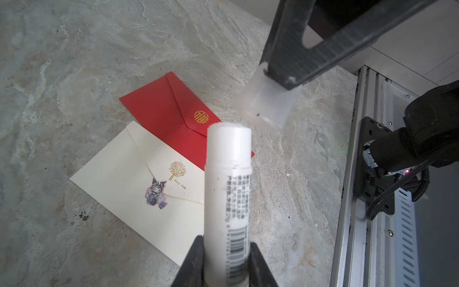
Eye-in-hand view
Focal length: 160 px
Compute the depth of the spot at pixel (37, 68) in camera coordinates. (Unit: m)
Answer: About 0.26 m.
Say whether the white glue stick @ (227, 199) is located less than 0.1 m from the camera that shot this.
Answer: Yes.
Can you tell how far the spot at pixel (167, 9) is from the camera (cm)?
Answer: About 40 cm.
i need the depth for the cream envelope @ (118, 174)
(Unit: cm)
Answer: About 22 cm.
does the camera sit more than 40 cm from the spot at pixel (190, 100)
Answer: No.
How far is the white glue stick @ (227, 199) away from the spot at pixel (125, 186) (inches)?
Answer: About 8 in.
